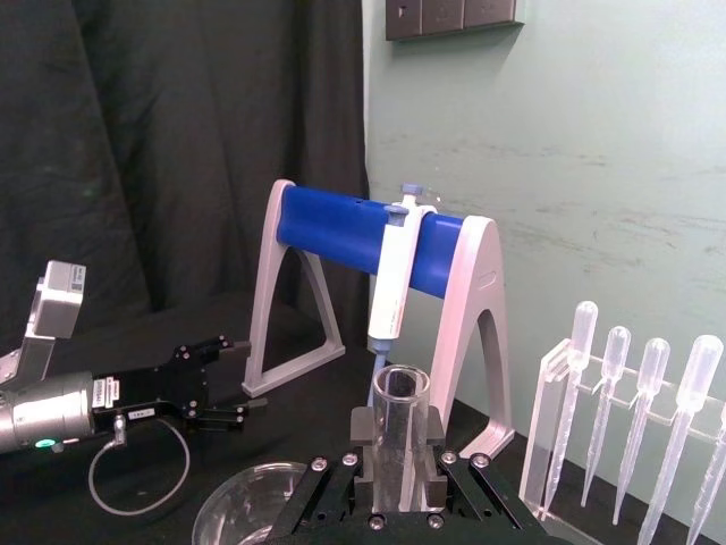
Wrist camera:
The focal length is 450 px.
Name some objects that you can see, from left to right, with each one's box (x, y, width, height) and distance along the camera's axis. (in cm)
1. black curtain: [0, 0, 368, 354], 76.0 cm
2. clear glass beaker: [192, 462, 114, 83], 32.0 cm
3. blue white pipette stand: [242, 179, 272, 277], 36.8 cm
4. clear acrylic rack: [520, 338, 205, 207], 27.5 cm
5. white pipette: [543, 301, 55, 211], 32.6 cm
6. white pipette: [581, 326, 50, 180], 30.1 cm
7. white pipette: [613, 338, 57, 187], 28.6 cm
8. white pipette: [638, 335, 86, 210], 26.6 cm

